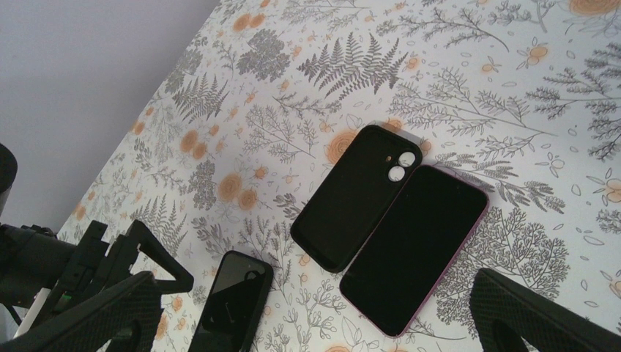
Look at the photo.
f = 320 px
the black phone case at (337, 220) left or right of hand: Right.
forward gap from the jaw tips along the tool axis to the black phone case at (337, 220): 20 centimeters.
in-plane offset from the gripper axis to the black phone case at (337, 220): Right by 2 centimeters; down by 11 centimeters.
